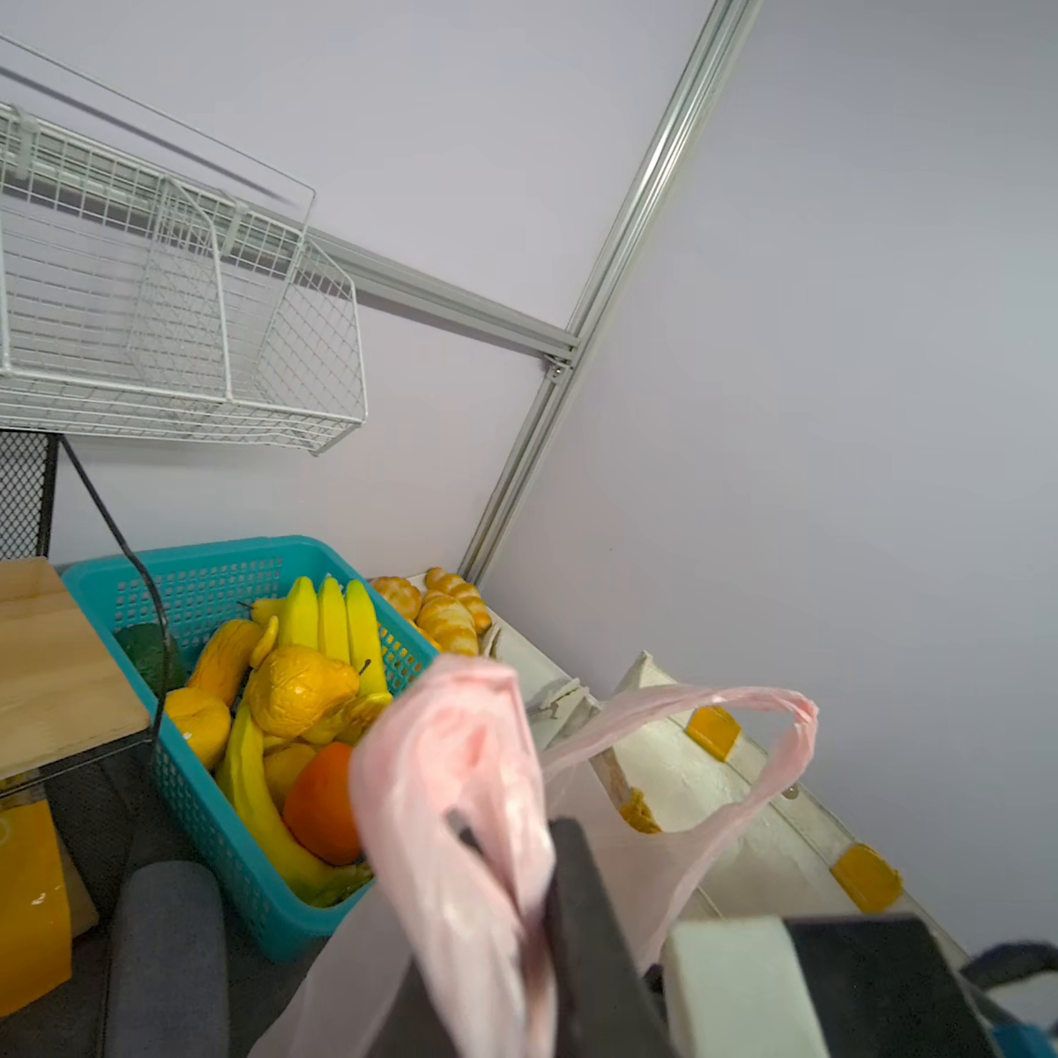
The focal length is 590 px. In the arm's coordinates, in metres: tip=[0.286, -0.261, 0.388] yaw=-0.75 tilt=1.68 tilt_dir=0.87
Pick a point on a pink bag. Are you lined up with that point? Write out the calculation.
Pink bag: pixel (453, 909)
Where the gripper would land, going straight down: (502, 863)
Error right in the image ≈ -0.012 m
Error up in the image ≈ -0.022 m
Image right, in the arm's axes = (cos(yaw), sin(yaw)) = (cos(-0.75), sin(-0.75)) = (0.732, -0.682)
Image up, in the arm's axes = (-sin(yaw), cos(yaw)) = (0.682, 0.732)
Move = error right × image right + error up × image up = -0.012 × (0.732, -0.682) + (-0.022) × (0.682, 0.732) = (-0.024, -0.008) m
Goal = tip + move = (0.286, -0.261) + (-0.024, -0.008) = (0.262, -0.269) m
Distance to move = √((-0.024)² + (-0.008)²) = 0.025 m
Lined up (within 0.02 m)? 0.025 ≥ 0.02, so no
